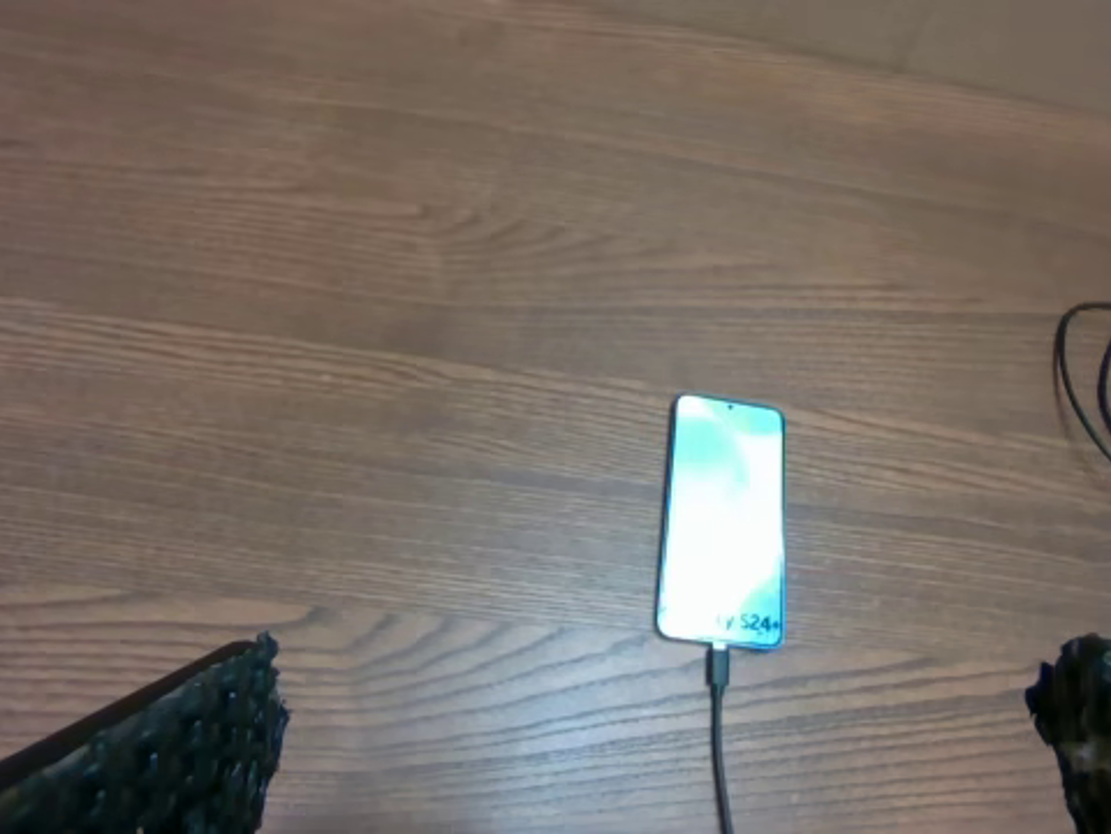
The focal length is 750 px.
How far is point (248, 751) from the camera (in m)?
0.084
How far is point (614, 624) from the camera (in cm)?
43.3
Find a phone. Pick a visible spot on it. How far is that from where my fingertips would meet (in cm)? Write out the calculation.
Where the fingertips would meet: at (633, 684), depth ~ 9.5 cm
Phone: at (718, 605), depth ~ 44.4 cm
Forward = object depth - fingertip depth = 44.4 - 9.5 = 34.9 cm
Right of the fingertips ~ 4.7 cm
Down from the fingertips ~ 7.7 cm
Straight-line distance = sqrt(forward**2 + right**2 + down**2) = sqrt(34.9**2 + 4.7**2 + 7.7**2) = 36.0 cm
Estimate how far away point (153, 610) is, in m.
0.389
